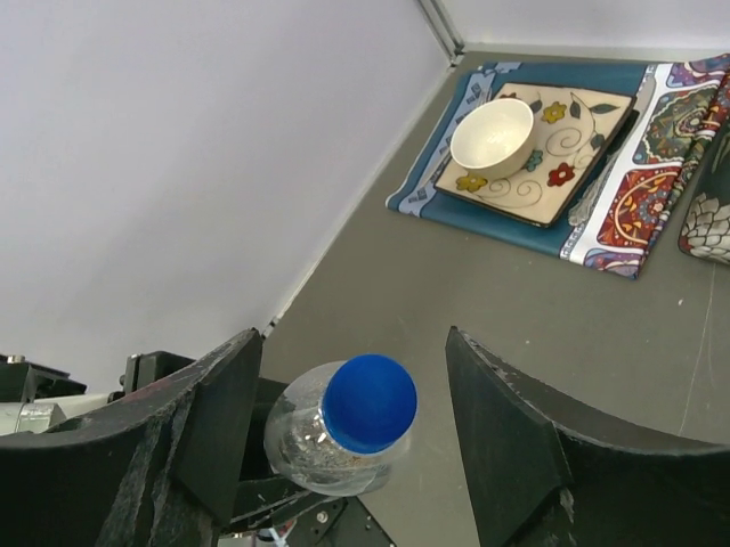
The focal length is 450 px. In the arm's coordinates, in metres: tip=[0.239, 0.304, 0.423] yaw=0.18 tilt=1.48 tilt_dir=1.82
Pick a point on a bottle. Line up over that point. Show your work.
Bottle: pixel (338, 426)
Where the gripper would land: (590, 491)
Offset right in the image: about -0.006 m
Offset up in the image: about -0.028 m (measured in the arm's xy plane; from this camera angle, the point appears above the landing spot)
Image right, in the arm's axes = (cos(yaw), sin(yaw)) = (cos(0.18), sin(0.18)) = (0.984, 0.179)
Image up, in the arm's axes = (-sin(yaw), cos(yaw)) = (-0.179, 0.984)
Move = offset right * image right + offset up * image up = -0.006 * (0.984, 0.179) + (-0.028) * (-0.179, 0.984) = (-0.001, -0.029) m
Target = tip + move = (0.239, 0.304) + (-0.001, -0.029) = (0.238, 0.275) m
Distance to move = sqrt((-0.001)^2 + (-0.029)^2) = 0.029 m
Lined up to begin with (within 0.02 m)? 0.029 >= 0.02, so no
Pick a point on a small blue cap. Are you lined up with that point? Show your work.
Small blue cap: pixel (371, 399)
Where the gripper would land: (590, 491)
Offset right in the image: about 0.003 m
Offset up in the image: about -0.020 m (measured in the arm's xy plane; from this camera angle, the point appears above the landing spot)
Image right, in the arm's axes = (cos(yaw), sin(yaw)) = (cos(0.18), sin(0.18)) = (0.984, 0.179)
Image up, in the arm's axes = (-sin(yaw), cos(yaw)) = (-0.179, 0.984)
Move = offset right * image right + offset up * image up = 0.003 * (0.984, 0.179) + (-0.020) * (-0.179, 0.984) = (0.007, -0.019) m
Target = tip + move = (0.239, 0.304) + (0.007, -0.019) = (0.246, 0.285) m
Distance to move = sqrt(0.007^2 + (-0.019)^2) = 0.02025 m
Lined up (within 0.02 m)? 0.02025 >= 0.02, so no
